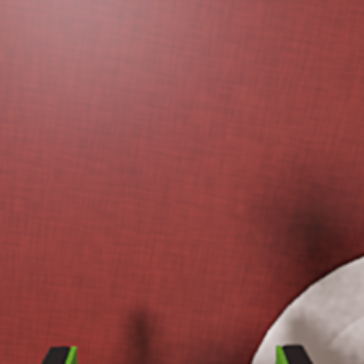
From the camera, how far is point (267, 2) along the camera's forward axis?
17.7 centimetres

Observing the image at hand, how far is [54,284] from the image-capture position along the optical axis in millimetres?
206

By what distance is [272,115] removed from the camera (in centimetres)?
19.0

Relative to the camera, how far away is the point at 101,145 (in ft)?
0.623

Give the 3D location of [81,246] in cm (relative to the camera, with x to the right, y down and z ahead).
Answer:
(-4.8, 3.1, 20.2)

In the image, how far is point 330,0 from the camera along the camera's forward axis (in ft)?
0.585

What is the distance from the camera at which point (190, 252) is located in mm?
205

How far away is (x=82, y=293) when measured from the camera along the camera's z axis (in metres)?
0.208

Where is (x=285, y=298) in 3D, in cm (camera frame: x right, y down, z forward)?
(5.1, 5.7, 21.3)

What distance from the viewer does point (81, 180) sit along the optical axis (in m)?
0.194

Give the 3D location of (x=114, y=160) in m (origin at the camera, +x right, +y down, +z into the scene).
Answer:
(-0.031, -0.010, 0.192)

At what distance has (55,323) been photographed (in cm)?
21.1

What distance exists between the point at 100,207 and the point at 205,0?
4.11 inches
